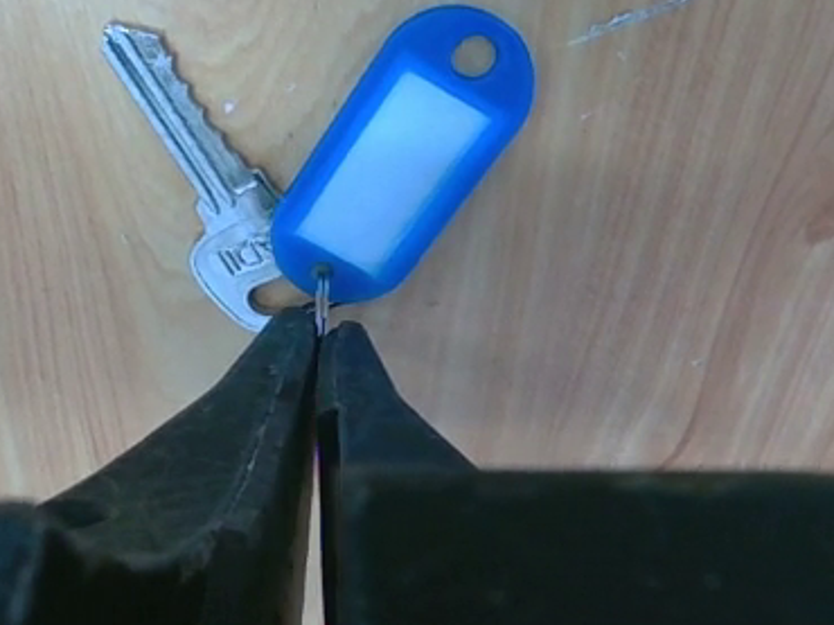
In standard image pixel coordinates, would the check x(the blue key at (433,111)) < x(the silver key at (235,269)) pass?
No.
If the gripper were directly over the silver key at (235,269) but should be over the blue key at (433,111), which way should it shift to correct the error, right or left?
Right.
